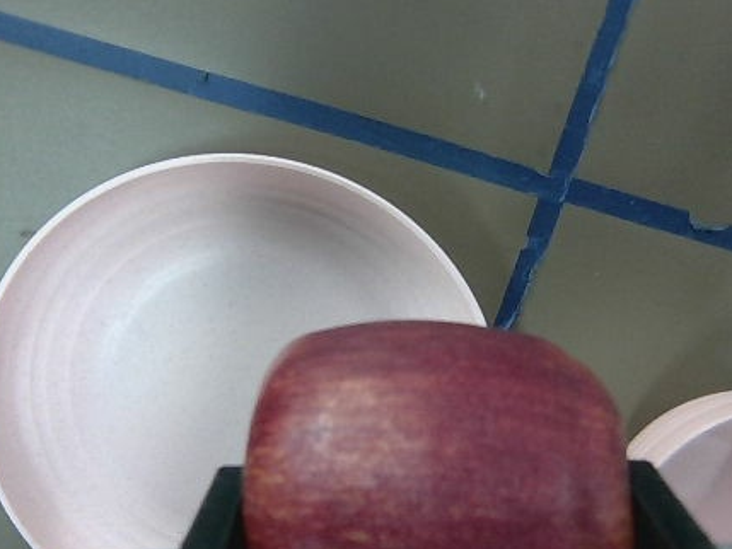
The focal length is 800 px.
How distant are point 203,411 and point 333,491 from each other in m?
0.202

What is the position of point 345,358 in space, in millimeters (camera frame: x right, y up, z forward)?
(-4, -15, 143)

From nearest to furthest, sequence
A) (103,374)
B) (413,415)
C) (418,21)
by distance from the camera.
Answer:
(413,415) → (418,21) → (103,374)

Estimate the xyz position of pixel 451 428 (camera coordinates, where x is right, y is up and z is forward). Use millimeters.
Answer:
(14, -25, 130)

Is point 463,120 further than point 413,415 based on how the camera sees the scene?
Yes

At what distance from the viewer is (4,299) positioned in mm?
286

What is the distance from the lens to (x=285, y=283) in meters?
0.308

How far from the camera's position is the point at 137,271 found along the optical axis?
30.4cm

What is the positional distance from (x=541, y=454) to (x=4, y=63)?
253 mm

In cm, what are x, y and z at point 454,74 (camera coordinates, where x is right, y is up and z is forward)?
(3.3, 7.4, 29.7)

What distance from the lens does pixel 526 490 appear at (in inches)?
4.99

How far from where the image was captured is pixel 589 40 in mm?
295

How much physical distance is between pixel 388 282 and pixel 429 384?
0.547ft

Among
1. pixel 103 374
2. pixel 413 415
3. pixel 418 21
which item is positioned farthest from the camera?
pixel 103 374

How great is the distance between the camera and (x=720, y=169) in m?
0.305

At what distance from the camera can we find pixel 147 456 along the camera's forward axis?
1.055ft

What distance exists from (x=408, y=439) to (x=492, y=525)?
0.019 metres

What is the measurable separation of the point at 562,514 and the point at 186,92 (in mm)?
224

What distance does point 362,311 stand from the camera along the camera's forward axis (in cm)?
31.1

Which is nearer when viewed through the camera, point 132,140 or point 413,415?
point 413,415

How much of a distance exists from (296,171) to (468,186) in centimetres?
7.0

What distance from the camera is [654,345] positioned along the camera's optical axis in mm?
321
